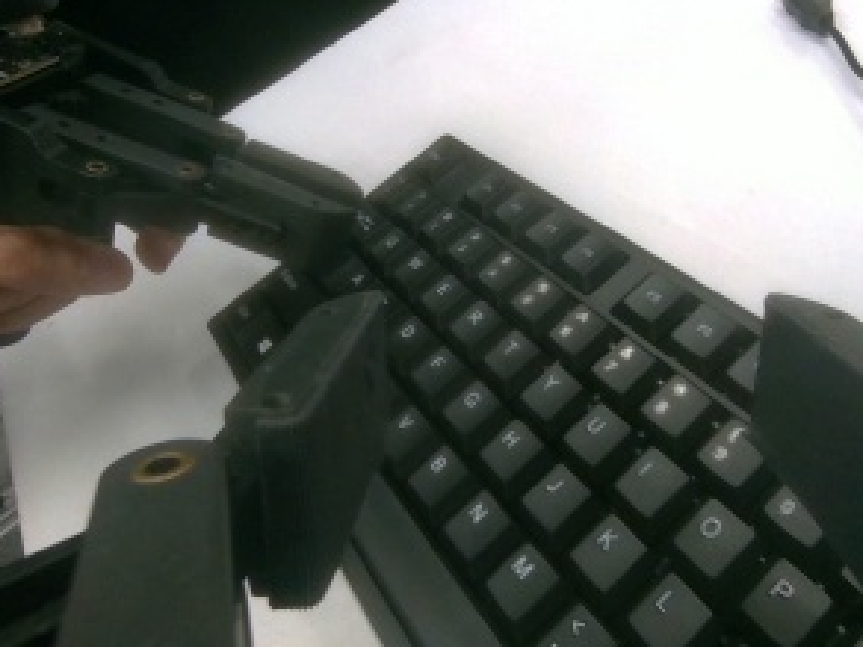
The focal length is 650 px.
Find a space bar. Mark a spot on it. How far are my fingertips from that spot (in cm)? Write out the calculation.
Where the fingertips would meet: pixel (564, 330), depth ≈ 11.2 cm
Space bar: pixel (438, 618), depth ≈ 15.3 cm
Ahead = object depth − fingertip depth = 15.3 − 11.2 = 4.1 cm
Right of the fingertips ≈ -2.7 cm
Down from the fingertips ≈ 7.1 cm
Straight-line distance = √(ahead² + right² + down²) = √(4.1² + (-2.7)² + 7.1²) = 8.6 cm
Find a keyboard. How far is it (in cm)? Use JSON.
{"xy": [580, 521], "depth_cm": 15.4}
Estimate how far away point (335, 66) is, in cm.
40.2
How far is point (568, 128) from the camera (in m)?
0.29
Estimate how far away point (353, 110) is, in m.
0.36
